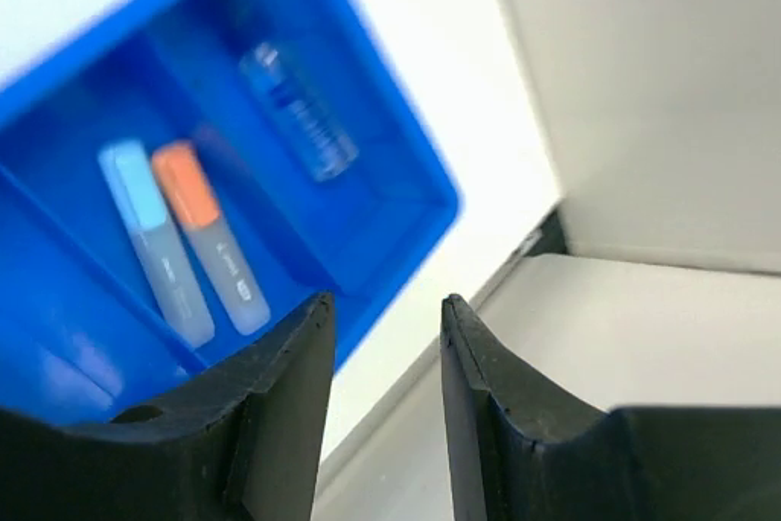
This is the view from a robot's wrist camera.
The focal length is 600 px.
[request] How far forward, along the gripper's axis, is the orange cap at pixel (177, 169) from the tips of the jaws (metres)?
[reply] 0.144 m
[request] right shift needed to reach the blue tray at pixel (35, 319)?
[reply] no
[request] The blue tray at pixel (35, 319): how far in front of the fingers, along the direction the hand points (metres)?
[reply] 0.072 m
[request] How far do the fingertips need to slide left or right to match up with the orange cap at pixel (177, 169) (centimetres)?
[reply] left 11.7 cm
